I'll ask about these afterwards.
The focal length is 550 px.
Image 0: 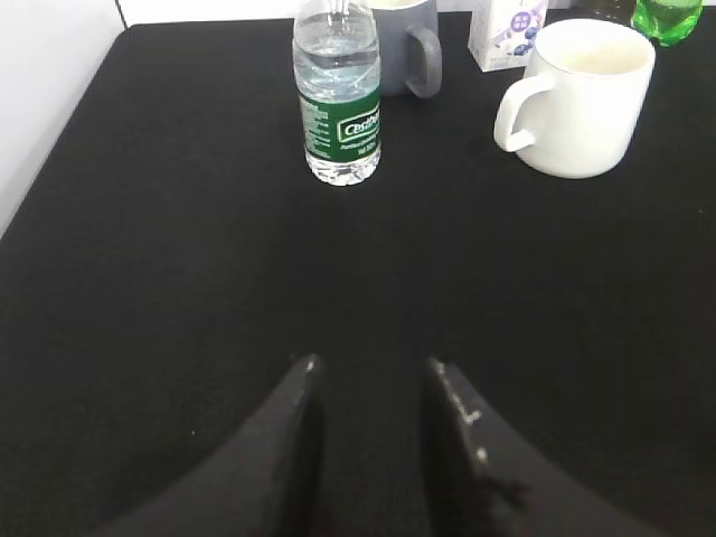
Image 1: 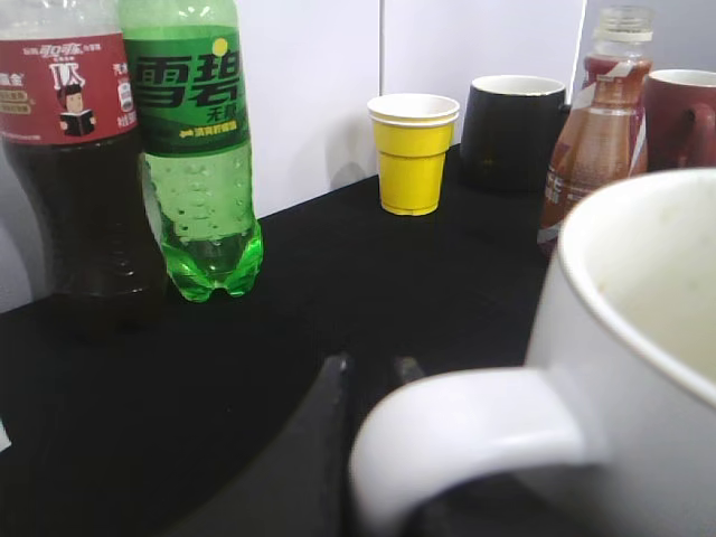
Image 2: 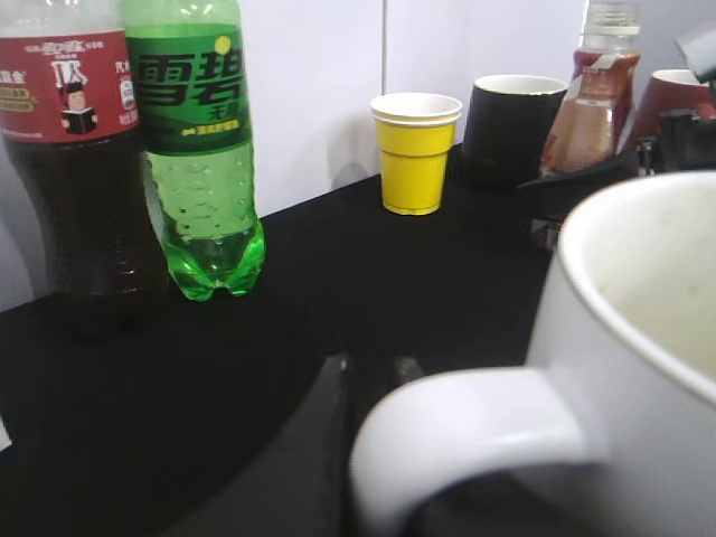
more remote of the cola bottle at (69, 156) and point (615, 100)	Point (615, 100)
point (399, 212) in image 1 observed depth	44 centimetres
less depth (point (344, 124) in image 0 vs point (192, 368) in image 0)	Point (192, 368) in image 0
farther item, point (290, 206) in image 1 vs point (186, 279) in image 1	Point (290, 206) in image 1
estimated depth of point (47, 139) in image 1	25 centimetres
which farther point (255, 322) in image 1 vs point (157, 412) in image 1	Point (255, 322) in image 1
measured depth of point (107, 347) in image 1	29 centimetres
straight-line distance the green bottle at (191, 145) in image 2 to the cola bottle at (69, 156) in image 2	6 centimetres
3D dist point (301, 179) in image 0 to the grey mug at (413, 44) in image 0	15 centimetres
